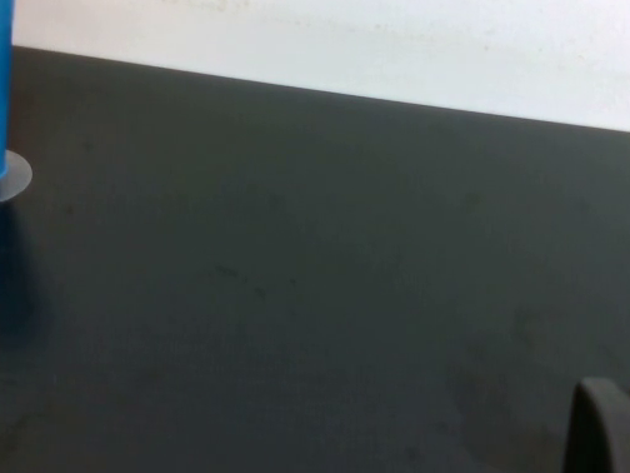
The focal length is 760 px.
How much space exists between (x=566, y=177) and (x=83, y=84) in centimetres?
35.9

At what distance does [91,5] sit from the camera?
1.807 feet

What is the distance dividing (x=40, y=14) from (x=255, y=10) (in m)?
0.15

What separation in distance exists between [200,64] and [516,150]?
251 millimetres

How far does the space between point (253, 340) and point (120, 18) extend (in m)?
0.29

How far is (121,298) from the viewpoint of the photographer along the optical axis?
0.40 metres

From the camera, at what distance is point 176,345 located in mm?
382

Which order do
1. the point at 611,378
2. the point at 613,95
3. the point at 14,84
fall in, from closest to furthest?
the point at 611,378 < the point at 14,84 < the point at 613,95

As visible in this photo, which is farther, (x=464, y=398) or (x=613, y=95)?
(x=613, y=95)

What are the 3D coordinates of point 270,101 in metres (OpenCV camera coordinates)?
(-0.033, -0.101, 0.569)

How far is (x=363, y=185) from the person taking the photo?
51.1 cm

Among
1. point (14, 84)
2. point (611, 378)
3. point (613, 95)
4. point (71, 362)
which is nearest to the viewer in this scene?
point (71, 362)

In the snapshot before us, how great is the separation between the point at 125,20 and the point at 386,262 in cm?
27.1

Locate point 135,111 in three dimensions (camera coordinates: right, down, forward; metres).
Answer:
(-0.124, -0.086, 0.528)

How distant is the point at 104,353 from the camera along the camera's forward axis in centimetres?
37.1

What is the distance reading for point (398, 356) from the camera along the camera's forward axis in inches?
15.88

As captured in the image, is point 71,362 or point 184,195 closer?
point 71,362

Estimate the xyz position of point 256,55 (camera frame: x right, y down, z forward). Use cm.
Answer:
(-4.4, -13.8, 57.8)

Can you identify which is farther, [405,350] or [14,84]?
[14,84]

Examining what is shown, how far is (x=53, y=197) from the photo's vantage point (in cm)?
44.8

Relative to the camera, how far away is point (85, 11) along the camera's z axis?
554 mm

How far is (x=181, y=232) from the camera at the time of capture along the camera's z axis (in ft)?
1.46

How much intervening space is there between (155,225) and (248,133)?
119 mm
